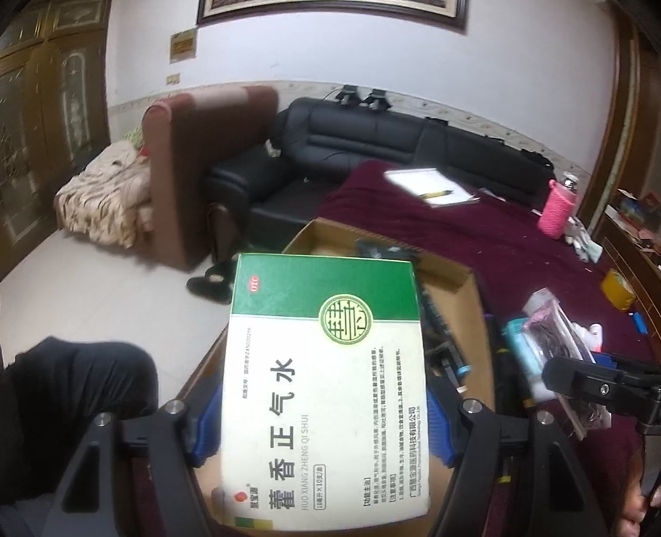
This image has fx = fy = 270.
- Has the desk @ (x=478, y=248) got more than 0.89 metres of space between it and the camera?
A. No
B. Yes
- A
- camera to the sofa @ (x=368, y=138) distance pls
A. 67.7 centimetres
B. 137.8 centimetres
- B
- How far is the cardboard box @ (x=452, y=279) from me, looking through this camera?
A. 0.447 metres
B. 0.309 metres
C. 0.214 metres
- B
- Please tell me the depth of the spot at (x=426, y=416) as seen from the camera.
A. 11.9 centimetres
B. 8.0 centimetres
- B
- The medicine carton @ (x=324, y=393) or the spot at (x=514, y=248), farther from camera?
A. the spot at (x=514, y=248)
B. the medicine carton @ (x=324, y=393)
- A
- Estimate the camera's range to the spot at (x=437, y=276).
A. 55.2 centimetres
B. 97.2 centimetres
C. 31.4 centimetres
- C
